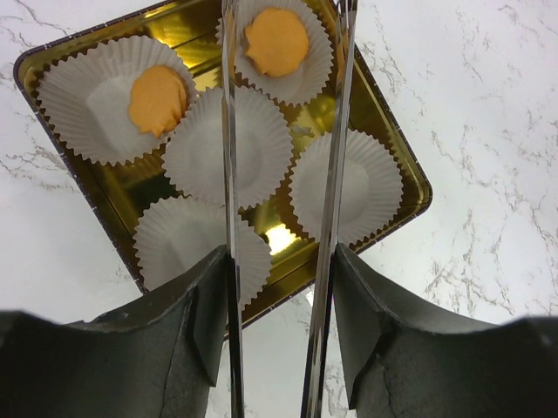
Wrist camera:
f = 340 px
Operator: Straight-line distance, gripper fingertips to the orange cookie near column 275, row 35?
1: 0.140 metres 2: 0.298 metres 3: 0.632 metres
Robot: 1
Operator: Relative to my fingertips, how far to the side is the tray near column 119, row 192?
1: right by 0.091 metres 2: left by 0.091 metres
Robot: 2
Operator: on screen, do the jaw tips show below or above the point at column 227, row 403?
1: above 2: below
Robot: 1
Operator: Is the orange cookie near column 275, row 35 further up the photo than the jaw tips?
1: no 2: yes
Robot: 2
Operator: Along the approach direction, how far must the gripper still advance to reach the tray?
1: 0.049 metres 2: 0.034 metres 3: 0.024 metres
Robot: 1
